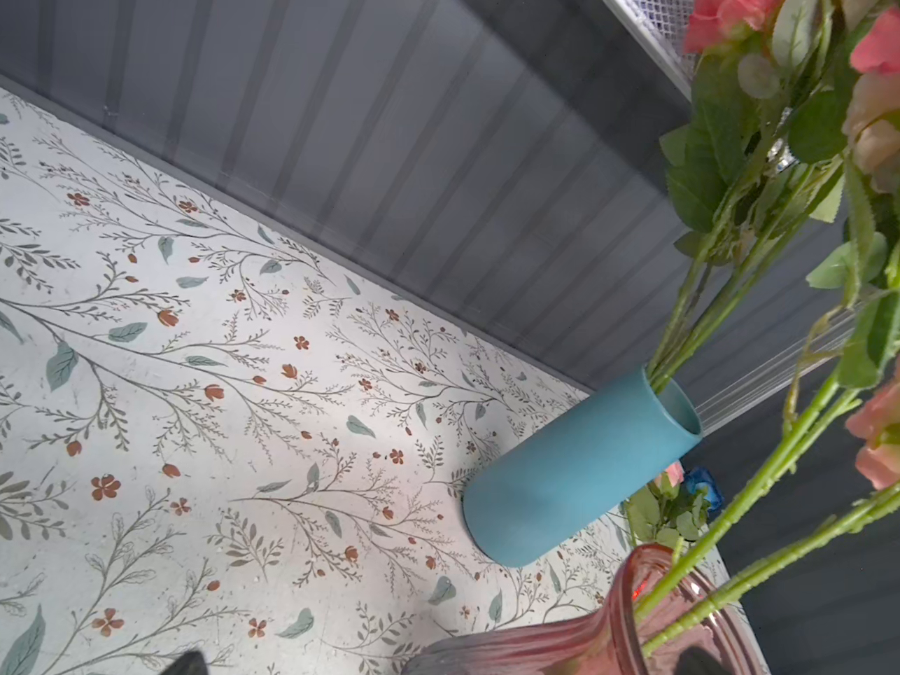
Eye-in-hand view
The object referred to as the blue vase is roughly 22.3 cm long.
The picture puts the blue vase at a depth of 35.7 cm.
